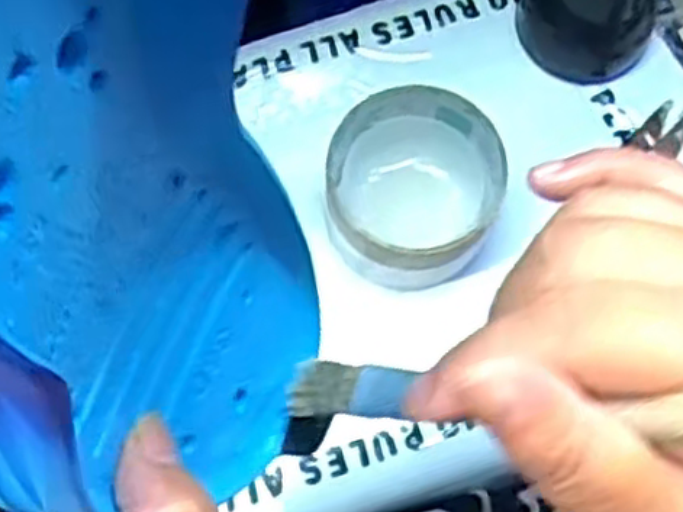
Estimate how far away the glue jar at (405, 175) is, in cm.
45.8
